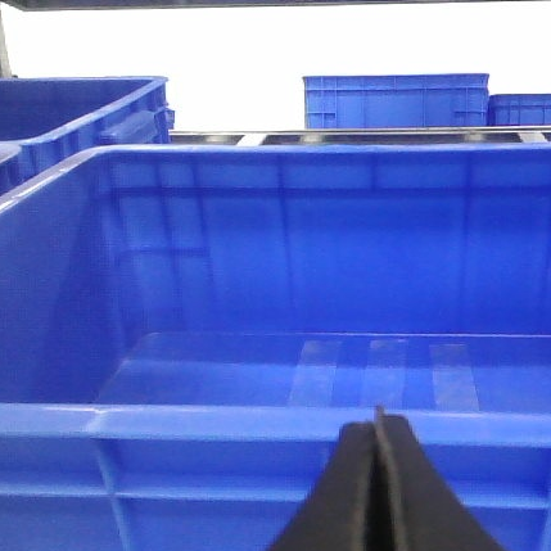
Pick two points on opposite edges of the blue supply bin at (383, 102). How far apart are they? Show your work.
Actual span ≈ 41.2 cm
Edge pixels: (306, 102), (487, 99)
Apparent span = √((487 − 306)² + (102 − 99)²) = 181 px
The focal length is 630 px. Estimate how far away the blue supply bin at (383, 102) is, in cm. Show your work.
Depth = focal length × actual span ÷ apparent span = 630 × 41.2 ÷ 181 = 143.4 cm
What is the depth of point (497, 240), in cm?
48.3
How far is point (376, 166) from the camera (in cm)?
46.0
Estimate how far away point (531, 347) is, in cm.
51.0
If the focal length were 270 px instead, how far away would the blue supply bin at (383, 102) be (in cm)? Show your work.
Depth = focal length × actual span ÷ apparent span = 270 × 41.2 ÷ 181 = 61.5 cm
